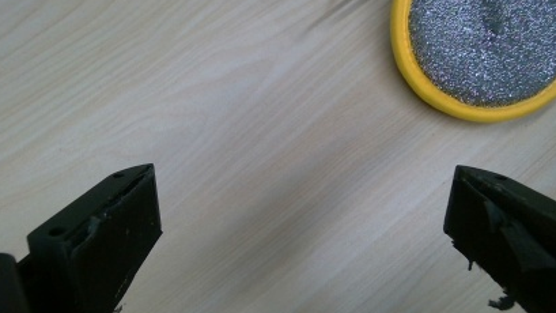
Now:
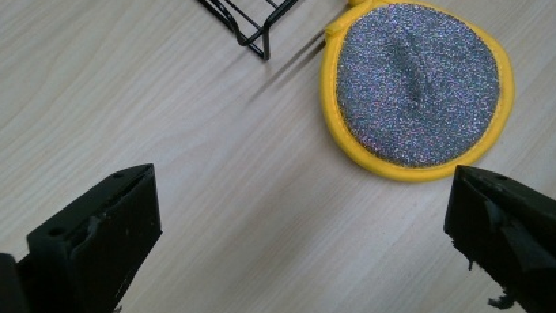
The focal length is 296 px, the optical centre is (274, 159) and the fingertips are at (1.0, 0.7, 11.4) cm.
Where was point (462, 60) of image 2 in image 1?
out of view
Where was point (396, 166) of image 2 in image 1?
[459, 101]
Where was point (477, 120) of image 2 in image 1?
[553, 61]
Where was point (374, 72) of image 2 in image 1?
[451, 2]
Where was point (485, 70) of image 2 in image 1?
out of view
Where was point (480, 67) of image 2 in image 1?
out of view
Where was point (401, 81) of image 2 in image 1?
[479, 12]
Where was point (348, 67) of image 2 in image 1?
out of view
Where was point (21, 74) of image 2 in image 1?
out of view
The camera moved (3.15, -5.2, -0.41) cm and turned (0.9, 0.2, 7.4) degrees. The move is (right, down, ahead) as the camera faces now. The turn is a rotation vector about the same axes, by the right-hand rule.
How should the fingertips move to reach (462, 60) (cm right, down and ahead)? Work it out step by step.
Same point in image 1: out of view, so can't triangulate
Depth by eye ≈ 18.5 cm
Right of the camera ≈ 11.9 cm
Down from the camera ≈ -6.2 cm
From the fingertips = (right, down, depth) − fingertips = (11.9, -6.2, 18.5) − (1.0, 0.7, 11.4) = (10.9, -6.9, 7.1) cm
Is that point where the fingertips would close? no
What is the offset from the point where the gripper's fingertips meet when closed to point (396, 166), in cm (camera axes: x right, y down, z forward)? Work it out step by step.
Same point in image 1: (459, 101)
Lens distortion: small
Corrected for the turn = (459, 101) rotated by (-0.9, -0.2, -7.4) degrees = (448, 83)
Disparity in y = 83 − 166 = -83 px
Pixels from centre = 83 − 159 = -76 px
Depth = (focal length × move down − pixels from centre × move ahead) ÷ disparity = (296 × (-5.2) − (-76) × (-0.41)) ÷ (-83) = (-1539.2 − 31.16) ÷ (-83) = -1570.36 ÷ (-83) = 18.9 cm
Right of the camera = (x − centre x) × depth ÷ focal length = (396 − 274) × 18.9 ÷ 296 = 7.8 cm
Down from the camera = (y − centre y) × depth ÷ focal length = (166 − 159) × 18.9 ÷ 296 = 0.4 cm
From the fingertips = (right, down, depth) − fingertips = (7.8, 0.4, 18.9) − (1.0, 0.7, 11.4) = (6.8, -0.3, 7.5) cm
Is that point where the fingertips would close? no
